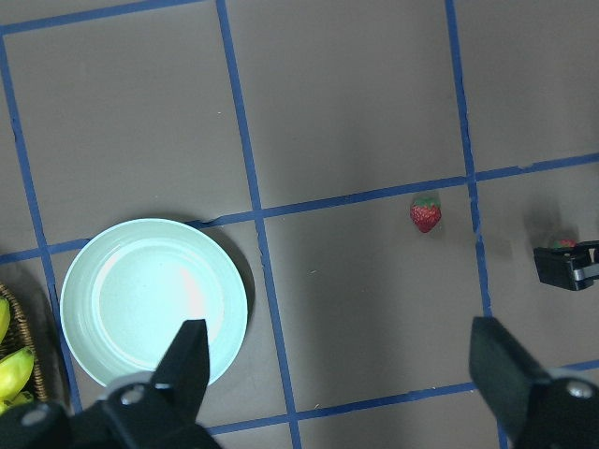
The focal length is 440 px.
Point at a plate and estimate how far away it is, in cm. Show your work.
Location: (148, 275)
Opposite edges: (60, 303), (246, 299)
Size in the image = sqrt((246 - 60)**2 + (303 - 299)**2) = 186 px
True size ~ 18.8 cm
Distance from the camera = focal length * true size / size in the image = 440 * 18.8 / 186 = 44.5 cm
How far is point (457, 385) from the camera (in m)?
0.492
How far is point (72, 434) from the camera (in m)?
0.095
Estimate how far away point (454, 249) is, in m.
0.475
